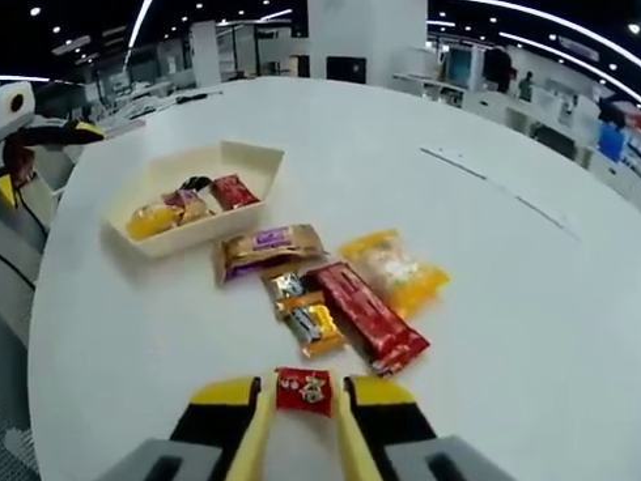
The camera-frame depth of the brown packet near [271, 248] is 19.7 cm.
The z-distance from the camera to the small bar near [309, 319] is 16.0 cm.
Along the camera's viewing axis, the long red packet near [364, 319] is 15.5 cm out.
